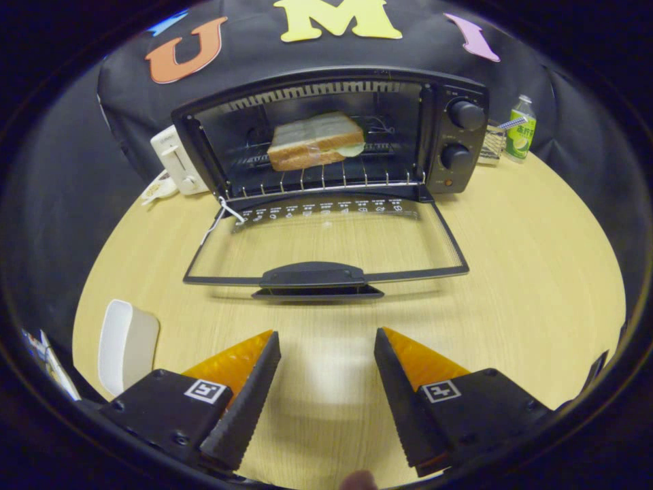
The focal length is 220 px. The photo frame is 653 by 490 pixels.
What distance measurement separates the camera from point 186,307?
207mm

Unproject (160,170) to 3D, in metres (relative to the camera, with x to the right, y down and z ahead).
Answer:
(-0.601, -0.318, 0.597)

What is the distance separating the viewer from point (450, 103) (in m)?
0.140

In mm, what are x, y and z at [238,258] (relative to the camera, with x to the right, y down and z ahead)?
(-100, 17, 239)

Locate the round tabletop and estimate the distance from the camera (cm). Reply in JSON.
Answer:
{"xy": [520, 272], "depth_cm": 17.0}

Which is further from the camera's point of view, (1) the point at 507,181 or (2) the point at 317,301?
(1) the point at 507,181

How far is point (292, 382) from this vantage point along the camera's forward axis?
0.466 ft

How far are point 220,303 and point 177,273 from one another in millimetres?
98

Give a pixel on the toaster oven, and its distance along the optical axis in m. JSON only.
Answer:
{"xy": [336, 136], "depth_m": 0.199}

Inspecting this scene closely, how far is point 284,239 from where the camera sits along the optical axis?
0.248 m

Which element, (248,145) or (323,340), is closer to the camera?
(323,340)

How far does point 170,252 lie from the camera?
0.896 ft

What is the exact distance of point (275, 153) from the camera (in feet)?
0.706

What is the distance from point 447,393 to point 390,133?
320mm

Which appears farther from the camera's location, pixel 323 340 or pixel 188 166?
pixel 188 166

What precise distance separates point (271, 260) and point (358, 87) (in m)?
0.218

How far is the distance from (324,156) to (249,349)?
21.2cm

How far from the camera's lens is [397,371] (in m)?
0.086

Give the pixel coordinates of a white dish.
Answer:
[125,344]

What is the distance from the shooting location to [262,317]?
0.620ft
